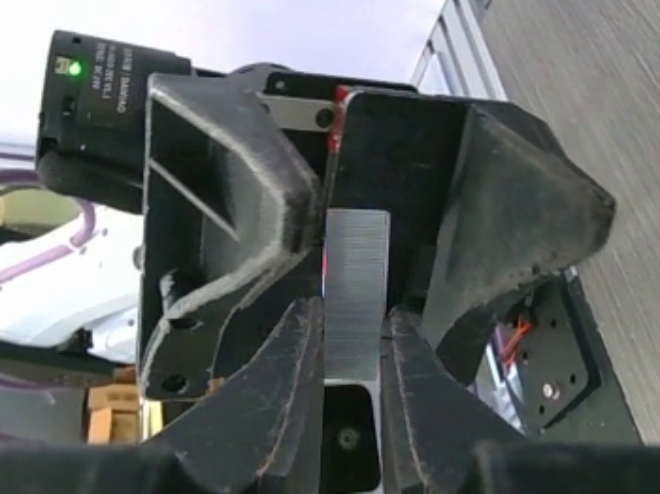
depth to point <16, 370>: 505 mm
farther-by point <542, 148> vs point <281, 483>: 122 mm
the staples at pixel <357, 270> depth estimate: 149 mm
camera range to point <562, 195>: 167 mm
